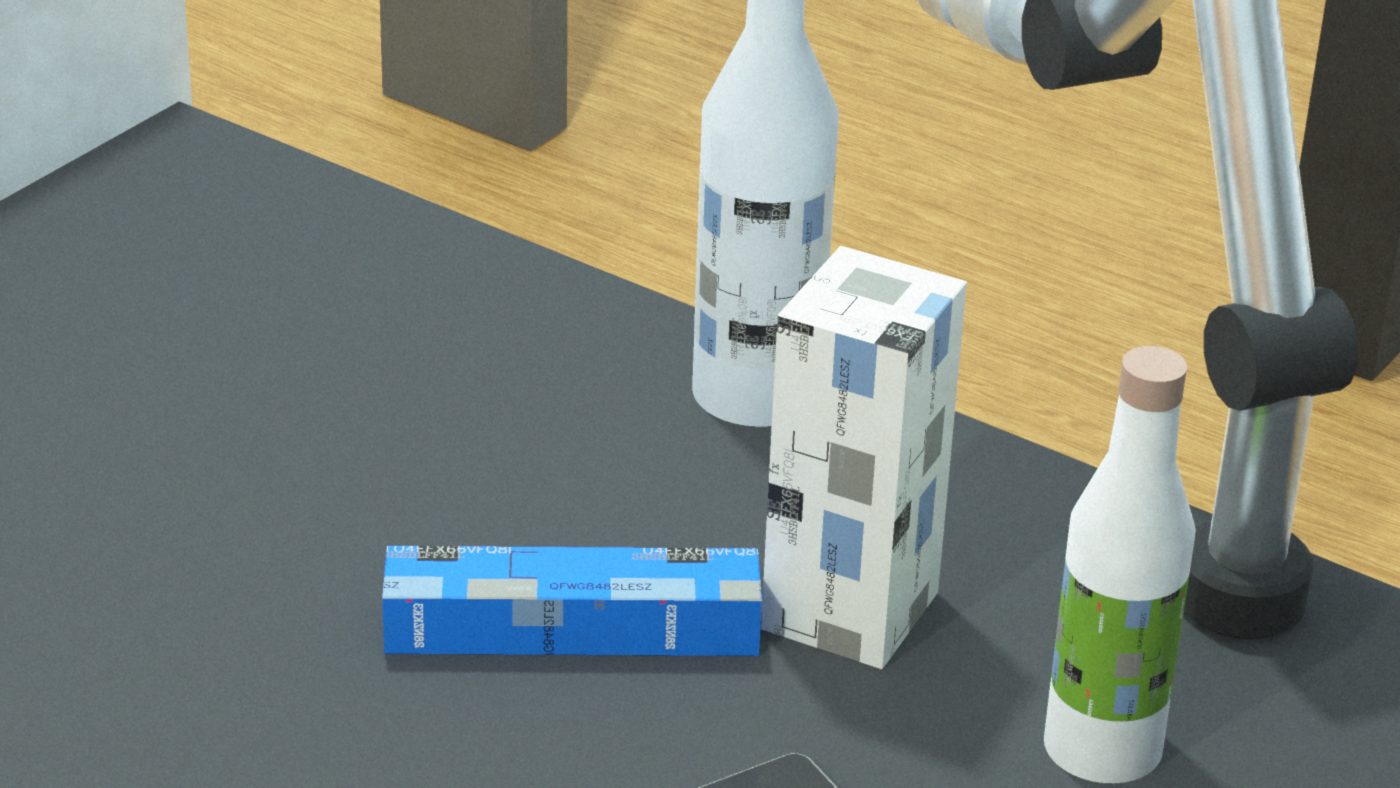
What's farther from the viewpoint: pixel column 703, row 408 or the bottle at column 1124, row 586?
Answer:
pixel column 703, row 408
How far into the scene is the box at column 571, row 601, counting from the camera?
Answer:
160 cm
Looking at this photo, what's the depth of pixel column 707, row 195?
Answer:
174 cm
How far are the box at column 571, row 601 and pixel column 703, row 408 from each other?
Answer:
24 cm
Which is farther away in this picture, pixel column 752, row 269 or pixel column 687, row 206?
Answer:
pixel column 687, row 206
